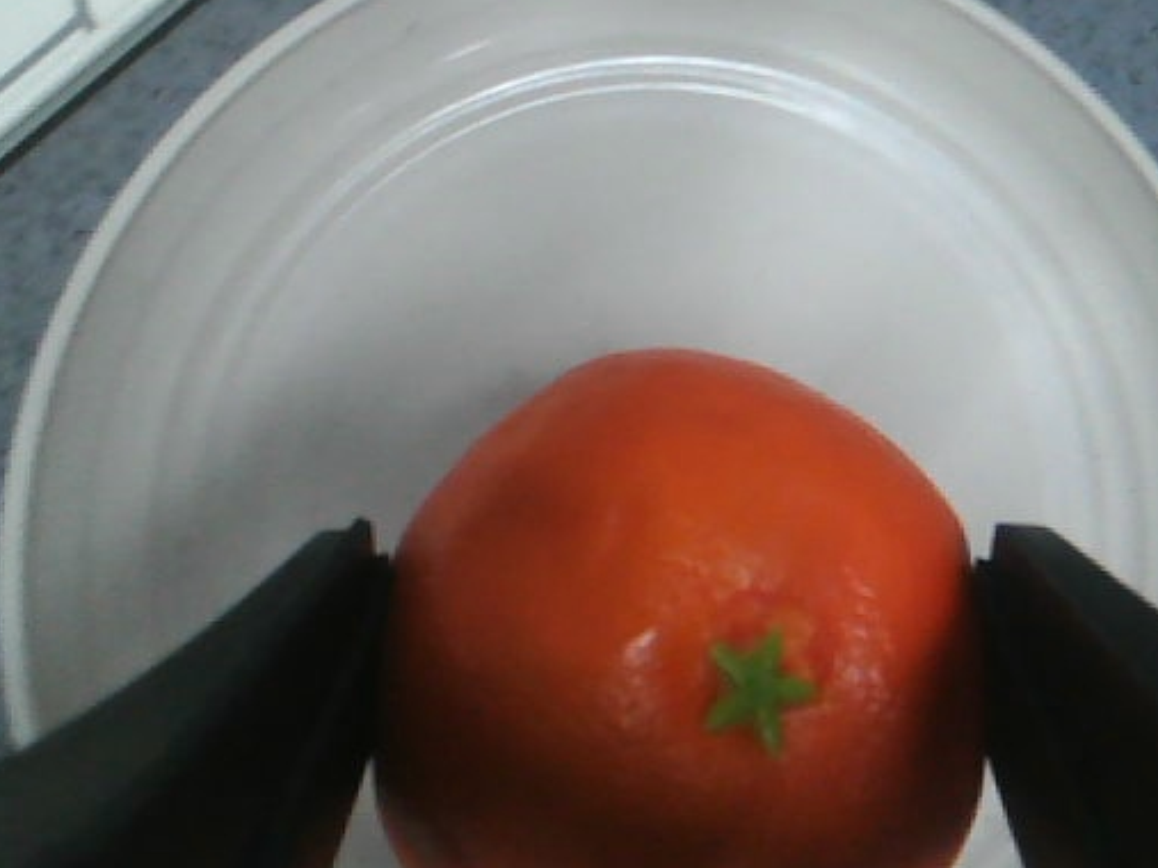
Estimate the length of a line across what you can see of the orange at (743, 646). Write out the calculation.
True size ≈ 5.6 cm
Opposite edges: (389, 646), (974, 646)
Size in pixels = 974 - 389 = 585 px
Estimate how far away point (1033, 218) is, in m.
0.210
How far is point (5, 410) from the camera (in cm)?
18.7
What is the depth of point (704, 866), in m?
0.091
